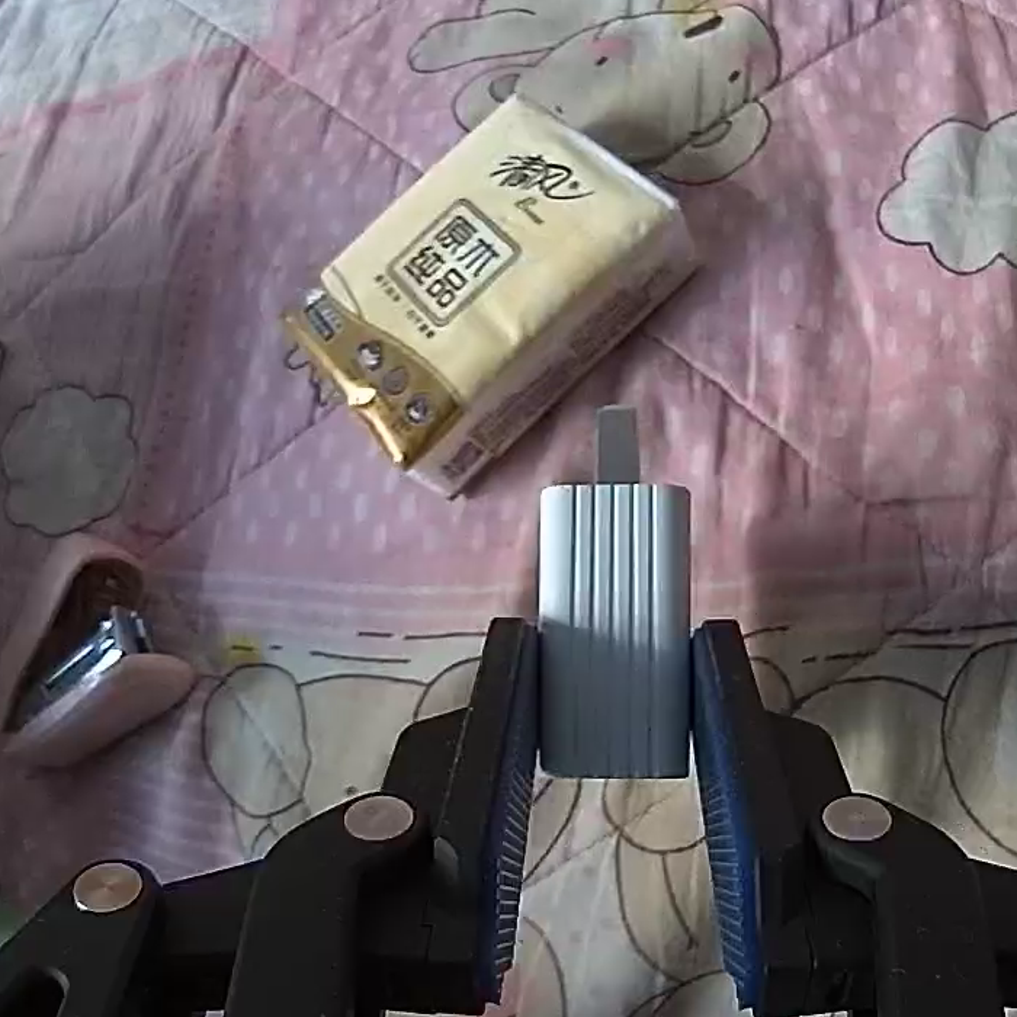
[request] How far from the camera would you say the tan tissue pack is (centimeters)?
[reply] 17.4 centimeters
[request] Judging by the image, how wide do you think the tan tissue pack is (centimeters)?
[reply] 7.3 centimeters
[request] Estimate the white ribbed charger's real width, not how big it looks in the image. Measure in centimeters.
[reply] 2.0 centimeters
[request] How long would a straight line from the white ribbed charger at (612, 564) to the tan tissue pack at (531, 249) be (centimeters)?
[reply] 7.5 centimeters
